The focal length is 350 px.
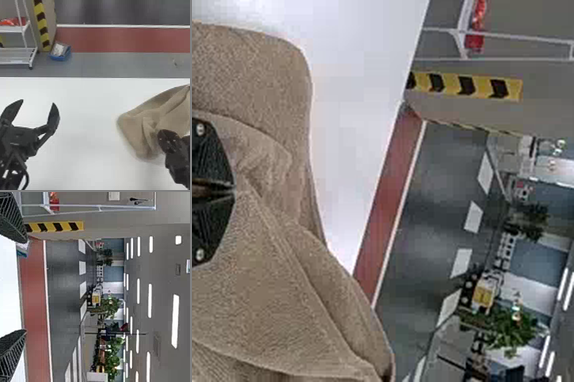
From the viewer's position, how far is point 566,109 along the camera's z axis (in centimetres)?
205.2

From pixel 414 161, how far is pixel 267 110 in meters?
2.97

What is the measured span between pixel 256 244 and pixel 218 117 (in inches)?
3.52

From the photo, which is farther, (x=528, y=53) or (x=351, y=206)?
(x=528, y=53)

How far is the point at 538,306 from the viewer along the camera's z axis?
9.69m

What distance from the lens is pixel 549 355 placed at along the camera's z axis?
370.04 inches

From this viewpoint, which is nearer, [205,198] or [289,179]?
[205,198]

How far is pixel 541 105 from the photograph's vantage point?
2095 mm

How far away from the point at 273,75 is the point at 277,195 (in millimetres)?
98

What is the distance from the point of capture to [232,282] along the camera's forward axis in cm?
21.7

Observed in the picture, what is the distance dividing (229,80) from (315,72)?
5.47 inches

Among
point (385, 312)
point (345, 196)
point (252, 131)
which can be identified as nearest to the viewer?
point (252, 131)

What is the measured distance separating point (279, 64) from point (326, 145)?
14.1 cm

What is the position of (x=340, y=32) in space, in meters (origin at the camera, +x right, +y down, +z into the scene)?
(-0.049, -0.180, 0.388)

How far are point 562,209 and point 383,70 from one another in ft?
35.62

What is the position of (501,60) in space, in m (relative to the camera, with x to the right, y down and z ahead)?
(0.661, -0.741, 2.009)

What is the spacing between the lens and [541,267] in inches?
392.04

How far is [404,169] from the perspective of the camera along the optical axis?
10.069 feet

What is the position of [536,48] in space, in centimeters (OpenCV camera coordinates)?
(83.9, -78.6, 197.8)

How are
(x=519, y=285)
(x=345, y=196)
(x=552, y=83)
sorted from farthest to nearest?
1. (x=519, y=285)
2. (x=552, y=83)
3. (x=345, y=196)

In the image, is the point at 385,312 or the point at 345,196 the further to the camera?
the point at 385,312

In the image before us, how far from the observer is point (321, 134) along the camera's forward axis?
391 mm

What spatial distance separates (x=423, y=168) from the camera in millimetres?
3561
